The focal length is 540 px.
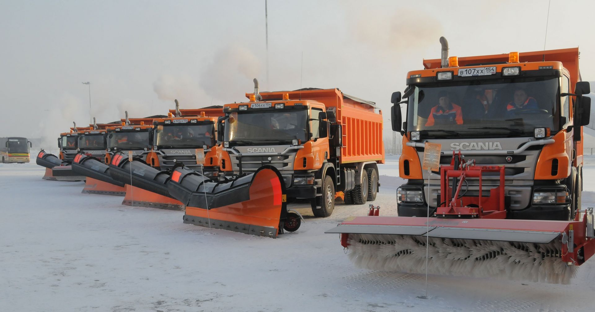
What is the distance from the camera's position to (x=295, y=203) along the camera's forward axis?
43.6ft

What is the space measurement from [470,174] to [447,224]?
50.6 inches

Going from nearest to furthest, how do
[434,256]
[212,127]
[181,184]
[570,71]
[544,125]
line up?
[434,256], [544,125], [570,71], [181,184], [212,127]

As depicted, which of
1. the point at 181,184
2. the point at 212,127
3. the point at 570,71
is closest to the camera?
the point at 570,71

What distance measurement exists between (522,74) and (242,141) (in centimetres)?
655

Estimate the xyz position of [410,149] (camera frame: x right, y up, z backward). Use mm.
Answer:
(1519, 94, -7207)

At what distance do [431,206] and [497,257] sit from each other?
192 centimetres

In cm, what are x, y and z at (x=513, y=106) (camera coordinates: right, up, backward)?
(273, 63, -680)

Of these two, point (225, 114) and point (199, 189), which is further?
point (225, 114)

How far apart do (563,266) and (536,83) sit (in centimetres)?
284

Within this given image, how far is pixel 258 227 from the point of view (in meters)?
9.20

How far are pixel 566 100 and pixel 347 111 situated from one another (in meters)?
7.32

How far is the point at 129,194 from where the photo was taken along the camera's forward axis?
14469mm

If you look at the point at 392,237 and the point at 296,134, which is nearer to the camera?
the point at 392,237

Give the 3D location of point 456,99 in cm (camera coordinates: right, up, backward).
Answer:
(211, 75, -709)

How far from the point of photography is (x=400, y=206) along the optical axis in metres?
7.18

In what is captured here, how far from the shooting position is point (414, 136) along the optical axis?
714 centimetres

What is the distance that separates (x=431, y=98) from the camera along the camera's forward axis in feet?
23.7

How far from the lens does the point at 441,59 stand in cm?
841

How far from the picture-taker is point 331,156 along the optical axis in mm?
12734

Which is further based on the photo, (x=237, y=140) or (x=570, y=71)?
(x=237, y=140)

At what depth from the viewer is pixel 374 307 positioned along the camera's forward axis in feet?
16.6

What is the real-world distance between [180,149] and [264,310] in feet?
42.5
